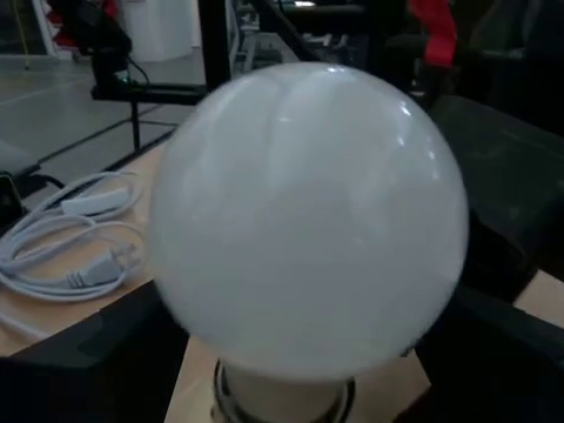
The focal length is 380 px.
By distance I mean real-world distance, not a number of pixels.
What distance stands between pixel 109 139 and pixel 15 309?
9.803 ft

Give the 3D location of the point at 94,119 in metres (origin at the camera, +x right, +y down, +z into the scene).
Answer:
(-1.607, -0.791, 3.190)

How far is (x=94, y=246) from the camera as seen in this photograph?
1.016 feet

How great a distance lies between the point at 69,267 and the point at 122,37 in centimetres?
58.1

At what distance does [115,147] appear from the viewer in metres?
2.75

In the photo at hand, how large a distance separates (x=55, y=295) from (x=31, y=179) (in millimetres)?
156

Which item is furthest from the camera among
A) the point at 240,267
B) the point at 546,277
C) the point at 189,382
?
the point at 546,277

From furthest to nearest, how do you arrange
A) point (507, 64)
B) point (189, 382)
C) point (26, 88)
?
1. point (26, 88)
2. point (189, 382)
3. point (507, 64)

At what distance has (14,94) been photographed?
386.9cm

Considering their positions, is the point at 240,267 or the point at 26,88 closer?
the point at 240,267

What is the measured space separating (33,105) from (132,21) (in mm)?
1371

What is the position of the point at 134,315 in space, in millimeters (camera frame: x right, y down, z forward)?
(-27, 19, 69)

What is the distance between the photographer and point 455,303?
82 millimetres

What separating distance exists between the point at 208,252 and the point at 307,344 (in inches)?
0.87

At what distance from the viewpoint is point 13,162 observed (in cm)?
35.8

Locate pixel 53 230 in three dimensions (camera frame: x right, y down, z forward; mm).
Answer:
(-205, 17, 330)

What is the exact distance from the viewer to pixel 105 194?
375 millimetres

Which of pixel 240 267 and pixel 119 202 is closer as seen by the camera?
pixel 240 267

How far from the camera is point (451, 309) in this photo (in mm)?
82

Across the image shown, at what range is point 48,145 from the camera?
2671 millimetres

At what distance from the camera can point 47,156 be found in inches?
98.74

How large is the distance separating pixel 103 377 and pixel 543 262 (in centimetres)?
14.1
